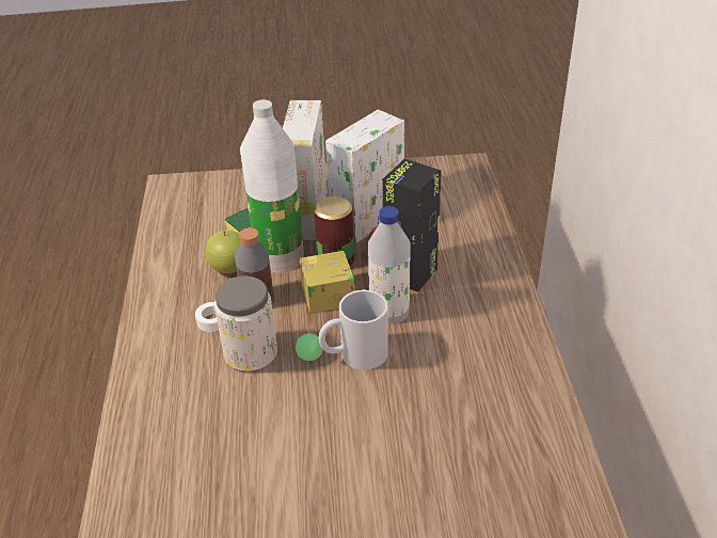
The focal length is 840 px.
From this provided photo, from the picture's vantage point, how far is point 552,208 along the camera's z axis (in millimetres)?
1878

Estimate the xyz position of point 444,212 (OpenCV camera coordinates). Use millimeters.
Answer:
(166, -109, 1619)

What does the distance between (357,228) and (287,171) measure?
0.216 m

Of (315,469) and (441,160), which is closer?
(315,469)

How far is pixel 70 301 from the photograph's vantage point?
2.583 meters

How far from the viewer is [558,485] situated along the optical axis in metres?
1.136

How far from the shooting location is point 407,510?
1.114m

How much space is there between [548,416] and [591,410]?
51.8 centimetres

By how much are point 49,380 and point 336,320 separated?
136.1 centimetres

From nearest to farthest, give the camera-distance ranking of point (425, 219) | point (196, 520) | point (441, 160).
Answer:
point (196, 520), point (425, 219), point (441, 160)

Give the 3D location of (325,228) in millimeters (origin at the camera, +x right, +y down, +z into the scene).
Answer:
(-55, -68, 1432)

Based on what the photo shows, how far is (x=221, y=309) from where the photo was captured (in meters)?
1.244

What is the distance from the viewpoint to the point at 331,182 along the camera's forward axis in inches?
59.33

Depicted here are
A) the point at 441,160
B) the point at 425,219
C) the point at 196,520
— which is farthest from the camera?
the point at 441,160

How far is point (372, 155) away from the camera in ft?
4.838

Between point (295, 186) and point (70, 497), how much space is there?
3.609 ft

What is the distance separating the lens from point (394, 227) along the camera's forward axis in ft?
4.218

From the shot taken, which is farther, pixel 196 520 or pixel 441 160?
pixel 441 160

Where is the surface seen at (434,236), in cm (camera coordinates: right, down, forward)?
(13.0, -5.6, 142.5)

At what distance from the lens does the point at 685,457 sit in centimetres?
125.8

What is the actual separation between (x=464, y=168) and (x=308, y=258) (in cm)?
47.4

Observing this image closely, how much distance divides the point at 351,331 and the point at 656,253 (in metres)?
0.497
